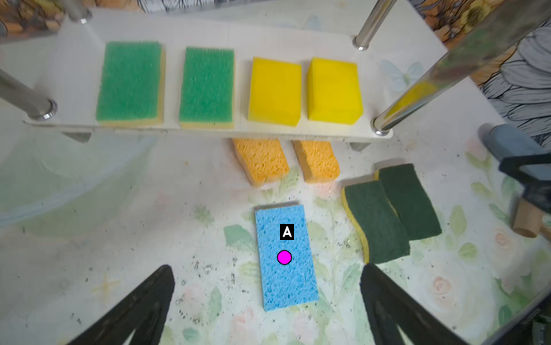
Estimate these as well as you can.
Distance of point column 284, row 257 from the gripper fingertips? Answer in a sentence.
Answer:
Point column 284, row 257 is located 192 millimetres from the end effector's fingertips.
